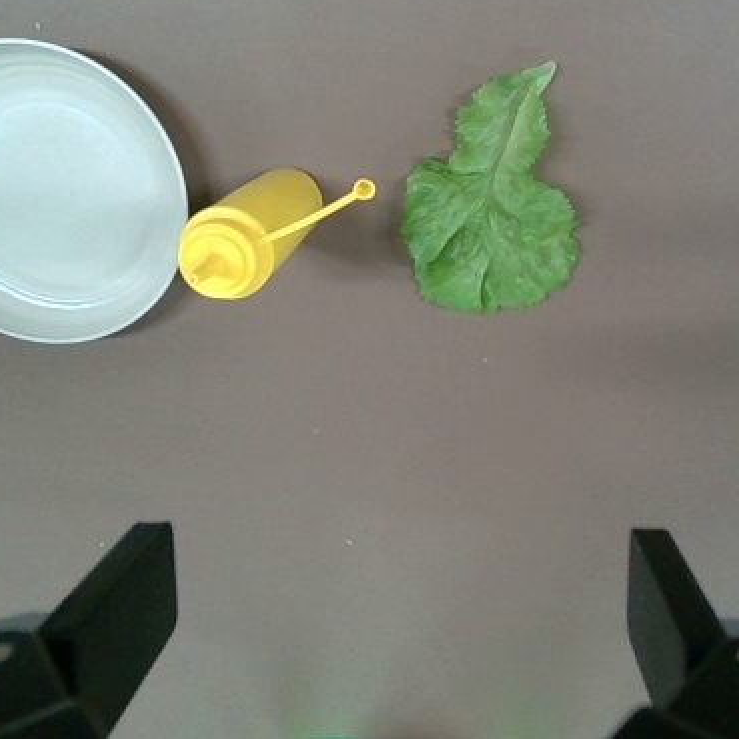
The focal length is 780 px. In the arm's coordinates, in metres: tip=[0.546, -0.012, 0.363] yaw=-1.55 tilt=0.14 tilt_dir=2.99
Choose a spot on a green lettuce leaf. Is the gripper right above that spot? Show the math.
Green lettuce leaf: at (487, 231)
Spot straight below the gripper: (449, 222)
Offset right in the picture ≈ 0.024 m
Offset up in the picture ≈ -0.007 m
Picture right, in the arm's axes = (cos(yaw), sin(yaw)) = (cos(-1.55), sin(-1.55)) = (0.021, -1.000)
Picture up, in the arm's axes = (-sin(yaw), cos(yaw)) = (1.000, 0.021)
Move = offset right × picture right + offset up × picture up = 0.024 × (0.021, -1.000) + (-0.007) × (1.000, 0.021) = (-0.006, -0.024) m
Target = tip + move = (0.546, -0.012) + (-0.006, -0.024) = (0.540, -0.036) m
Length of the move = √((-0.006)² + (-0.024)²) = 0.025 m
Lined up (within 0.02 m)? 0.025 ≥ 0.02, so no
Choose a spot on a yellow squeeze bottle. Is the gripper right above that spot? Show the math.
Yellow squeeze bottle: at (235, 245)
Spot straight below the gripper: (449, 222)
Offset right in the picture ≈ -0.098 m
Offset up in the picture ≈ 0.017 m, ignoring height (the point only appears below the landing spot because of the viewpoint)
Picture right, in the arm's axes = (cos(yaw), sin(yaw)) = (cos(-1.55), sin(-1.55)) = (0.021, -1.000)
Picture up, in the arm's axes = (-sin(yaw), cos(yaw)) = (1.000, 0.021)
Move = offset right × picture right + offset up × picture up = -0.098 × (0.021, -1.000) + 0.017 × (1.000, 0.021) = (0.015, 0.098) m
Target = tip + move = (0.546, -0.012) + (0.015, 0.098) = (0.561, 0.086) m
Length of the move = √(0.015² + 0.098²) = 0.099 m
Lined up (within 0.02 m)? 0.099 ≥ 0.02, so no
